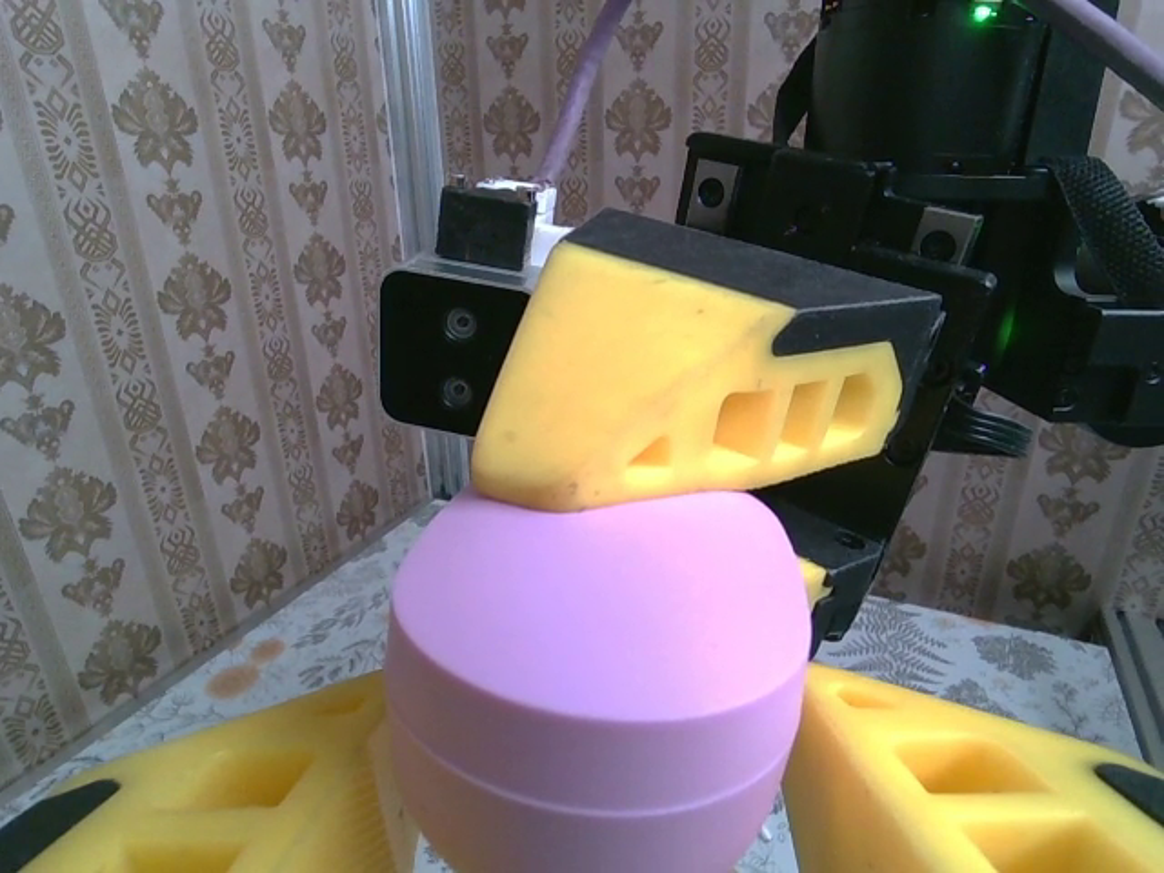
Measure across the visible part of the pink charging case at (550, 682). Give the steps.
Actual span ≈ 3.7 cm
Edge pixels: (386, 681), (802, 684)
Span in pixels = √((802 − 386)² + (684 − 681)²) = 416 px
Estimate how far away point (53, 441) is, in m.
0.51
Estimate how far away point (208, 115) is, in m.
0.58
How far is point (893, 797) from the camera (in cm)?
5.9
